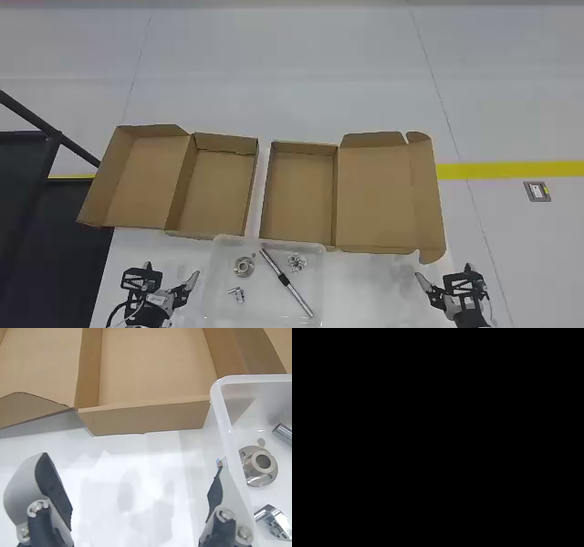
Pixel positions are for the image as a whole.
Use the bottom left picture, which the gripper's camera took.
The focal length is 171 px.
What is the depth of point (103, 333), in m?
0.327
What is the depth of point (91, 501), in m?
0.225
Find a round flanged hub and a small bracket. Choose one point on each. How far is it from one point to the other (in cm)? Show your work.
Round flanged hub: at (258, 464), depth ≈ 21.1 cm
Small bracket: at (277, 523), depth ≈ 18.4 cm
Gap across the image ≈ 6.6 cm
Depth gap = 21.1 − 18.4 = 2.7 cm
Total distance = √(gap across the image² + depth gap²) = √(6.6² + 2.7²) = 7.1 cm
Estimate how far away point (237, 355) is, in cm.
21.2
